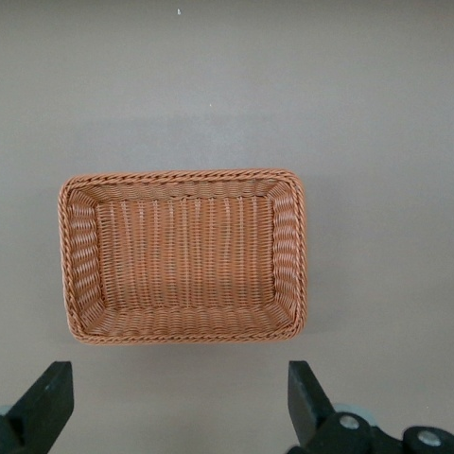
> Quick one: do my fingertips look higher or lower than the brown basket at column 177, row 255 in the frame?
In the frame, the fingertips appear lower than the brown basket at column 177, row 255.
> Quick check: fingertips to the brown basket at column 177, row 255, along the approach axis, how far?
40.7 cm ahead.
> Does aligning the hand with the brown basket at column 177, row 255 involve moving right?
no
